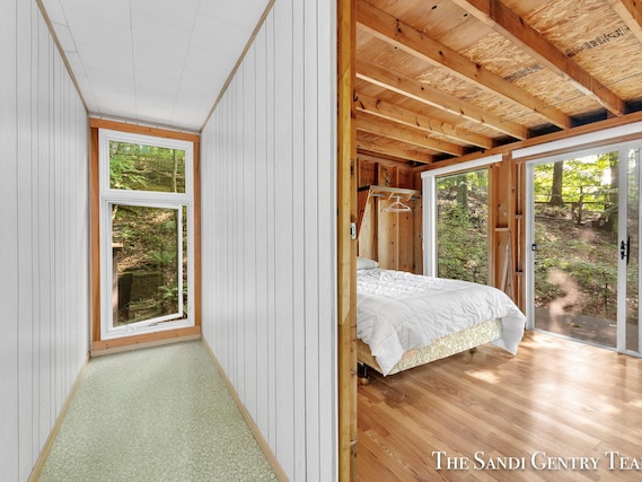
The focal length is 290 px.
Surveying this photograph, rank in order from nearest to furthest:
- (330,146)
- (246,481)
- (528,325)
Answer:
(330,146)
(246,481)
(528,325)

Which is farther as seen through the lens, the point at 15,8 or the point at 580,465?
the point at 580,465

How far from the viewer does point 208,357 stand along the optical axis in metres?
3.00

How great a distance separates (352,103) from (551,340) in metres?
4.04

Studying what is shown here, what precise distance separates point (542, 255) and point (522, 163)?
1.27m

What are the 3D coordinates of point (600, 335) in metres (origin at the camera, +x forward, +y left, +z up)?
(3.47, -3.20, -1.09)

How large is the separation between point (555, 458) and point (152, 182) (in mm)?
4127

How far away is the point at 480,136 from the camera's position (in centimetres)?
421

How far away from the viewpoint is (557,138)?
3.66 m

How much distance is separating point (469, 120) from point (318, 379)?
3327mm

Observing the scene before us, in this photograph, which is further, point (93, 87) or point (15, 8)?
point (93, 87)

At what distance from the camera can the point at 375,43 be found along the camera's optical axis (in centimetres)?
214

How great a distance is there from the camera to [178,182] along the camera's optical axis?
11.4 feet

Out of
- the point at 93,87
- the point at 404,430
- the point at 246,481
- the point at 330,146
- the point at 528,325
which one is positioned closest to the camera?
the point at 330,146

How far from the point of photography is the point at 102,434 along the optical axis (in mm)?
1806

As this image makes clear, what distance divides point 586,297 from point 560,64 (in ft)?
9.19

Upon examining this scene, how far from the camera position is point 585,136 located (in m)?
3.36

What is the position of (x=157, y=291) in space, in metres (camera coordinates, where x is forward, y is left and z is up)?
(3.43, 1.98, -0.61)

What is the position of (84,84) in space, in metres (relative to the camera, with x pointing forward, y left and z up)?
(2.37, 1.99, 1.32)

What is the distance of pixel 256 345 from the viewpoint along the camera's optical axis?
1833 mm

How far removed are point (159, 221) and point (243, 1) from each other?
2624 mm

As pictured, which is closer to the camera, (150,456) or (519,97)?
(150,456)

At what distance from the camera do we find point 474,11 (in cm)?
161
